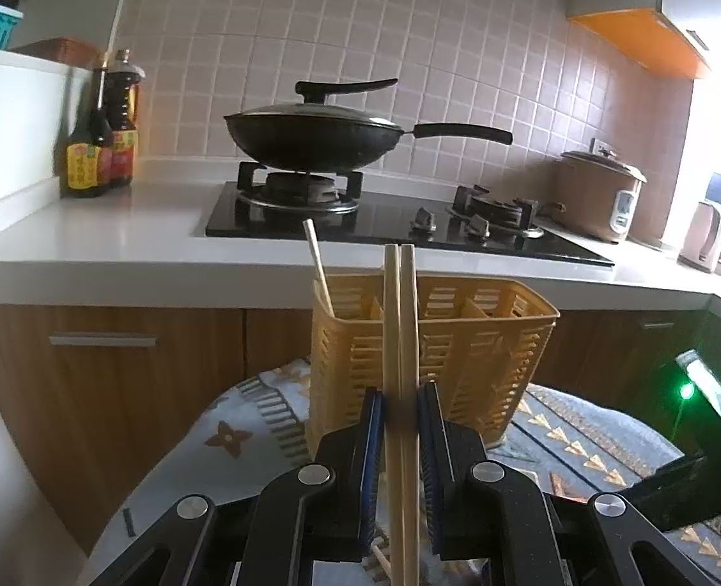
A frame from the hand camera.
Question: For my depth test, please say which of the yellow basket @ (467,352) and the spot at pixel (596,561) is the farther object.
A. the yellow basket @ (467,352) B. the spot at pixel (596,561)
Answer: A.

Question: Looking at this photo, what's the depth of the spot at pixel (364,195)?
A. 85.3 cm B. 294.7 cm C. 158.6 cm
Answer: A.

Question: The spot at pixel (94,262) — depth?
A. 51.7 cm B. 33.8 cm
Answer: B.

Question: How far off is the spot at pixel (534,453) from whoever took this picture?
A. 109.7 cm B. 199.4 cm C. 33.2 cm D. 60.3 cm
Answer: C.

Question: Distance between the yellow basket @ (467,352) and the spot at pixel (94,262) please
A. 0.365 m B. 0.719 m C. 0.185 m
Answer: A.

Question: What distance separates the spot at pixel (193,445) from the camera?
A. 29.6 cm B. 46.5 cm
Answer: A.

